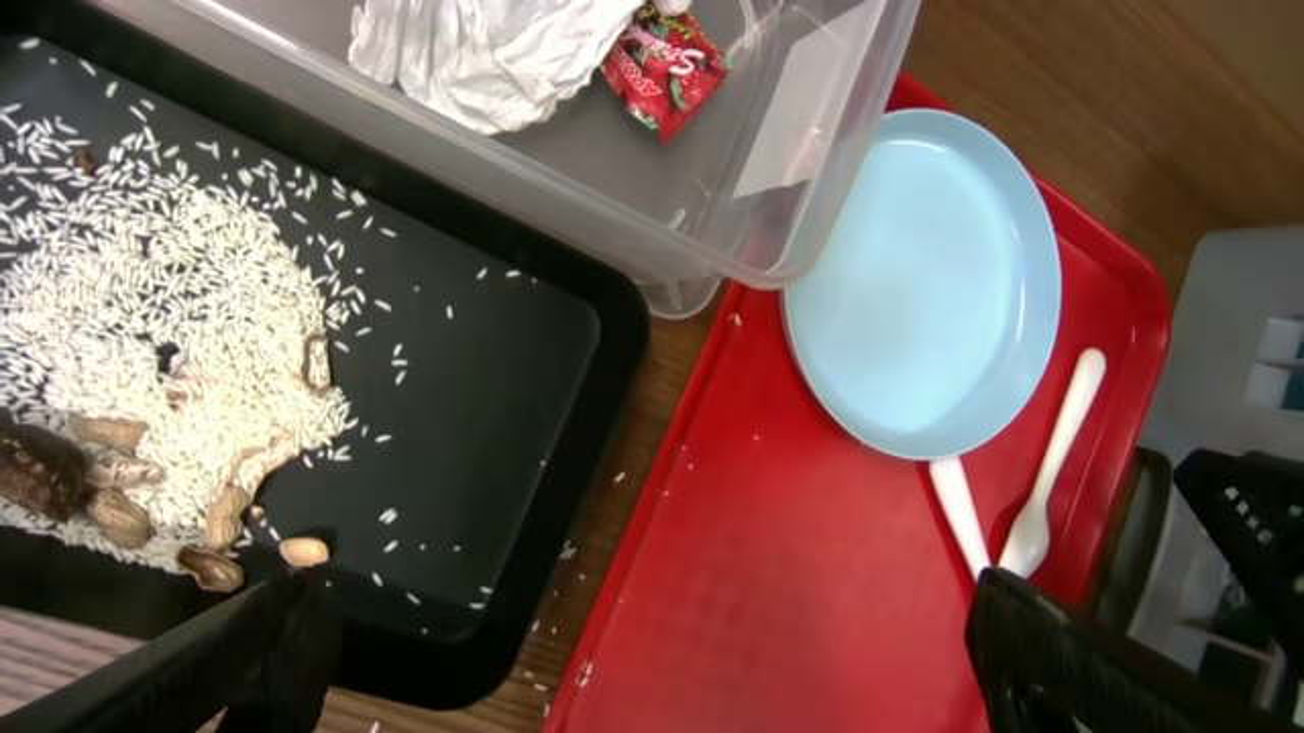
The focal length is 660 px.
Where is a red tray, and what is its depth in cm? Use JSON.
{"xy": [777, 624], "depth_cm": 34.7}
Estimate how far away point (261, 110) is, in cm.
24.1
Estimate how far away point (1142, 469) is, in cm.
43.8
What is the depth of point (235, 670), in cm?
7.3
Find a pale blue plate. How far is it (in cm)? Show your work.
Pixel: (921, 312)
Endpoints: (856, 435), (1013, 157)
Size in the image = sqrt((1013 - 856)^2 + (435 - 157)^2) = 319 px
Actual size: about 18.1 cm
Depth = focal length * actual size / size in the image = 660 * 18.1 / 319 = 37.4 cm
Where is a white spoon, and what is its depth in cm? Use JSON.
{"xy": [1029, 532], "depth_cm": 39.6}
